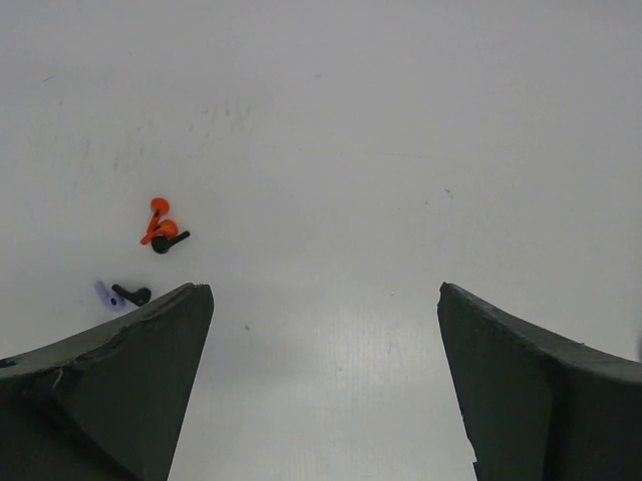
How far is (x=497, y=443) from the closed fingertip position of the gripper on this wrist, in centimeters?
7.5

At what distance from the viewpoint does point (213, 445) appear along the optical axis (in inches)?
12.49

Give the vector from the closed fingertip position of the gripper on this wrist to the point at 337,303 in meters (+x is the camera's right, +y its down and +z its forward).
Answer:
(0.014, 0.035, 0.207)

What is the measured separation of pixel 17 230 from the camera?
0.323 metres

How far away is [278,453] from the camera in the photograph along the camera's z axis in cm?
32.4

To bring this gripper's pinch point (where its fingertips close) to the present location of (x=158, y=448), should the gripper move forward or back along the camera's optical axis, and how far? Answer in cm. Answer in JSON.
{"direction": "back", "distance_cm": 4.2}

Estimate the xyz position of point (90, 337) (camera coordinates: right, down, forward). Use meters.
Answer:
(-0.054, 0.022, 0.091)

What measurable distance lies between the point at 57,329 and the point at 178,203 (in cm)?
14.0

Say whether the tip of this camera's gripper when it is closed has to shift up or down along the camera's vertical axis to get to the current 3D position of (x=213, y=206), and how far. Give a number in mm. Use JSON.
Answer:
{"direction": "up", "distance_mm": 52}

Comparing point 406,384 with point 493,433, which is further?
point 406,384

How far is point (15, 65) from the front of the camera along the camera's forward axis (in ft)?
1.145

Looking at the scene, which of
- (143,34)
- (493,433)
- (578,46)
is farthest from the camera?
(578,46)

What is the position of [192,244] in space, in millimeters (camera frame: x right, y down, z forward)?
(-114, 0, 345)

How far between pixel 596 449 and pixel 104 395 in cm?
9.2

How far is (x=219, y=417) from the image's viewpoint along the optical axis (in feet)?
1.056

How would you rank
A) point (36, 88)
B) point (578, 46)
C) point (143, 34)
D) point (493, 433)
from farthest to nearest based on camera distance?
point (578, 46) > point (143, 34) > point (36, 88) > point (493, 433)

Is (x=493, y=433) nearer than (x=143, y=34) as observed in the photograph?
Yes

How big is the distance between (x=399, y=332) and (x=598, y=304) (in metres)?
0.219

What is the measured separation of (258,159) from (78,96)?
6.73 inches

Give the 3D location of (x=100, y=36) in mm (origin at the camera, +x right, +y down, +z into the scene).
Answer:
(-209, -197, 368)

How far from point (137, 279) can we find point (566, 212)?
1.412ft

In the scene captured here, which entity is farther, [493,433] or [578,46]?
[578,46]

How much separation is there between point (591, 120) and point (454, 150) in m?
0.181

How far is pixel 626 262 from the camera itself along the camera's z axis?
417 millimetres

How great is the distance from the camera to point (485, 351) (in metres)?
0.105

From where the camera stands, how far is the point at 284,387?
1.099 feet

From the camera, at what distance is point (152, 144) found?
0.356 m
